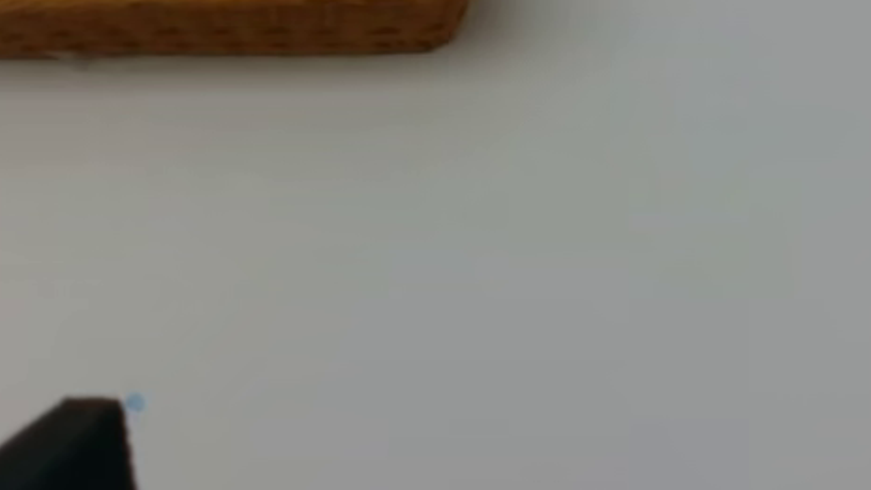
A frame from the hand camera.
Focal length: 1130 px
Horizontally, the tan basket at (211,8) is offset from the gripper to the left.
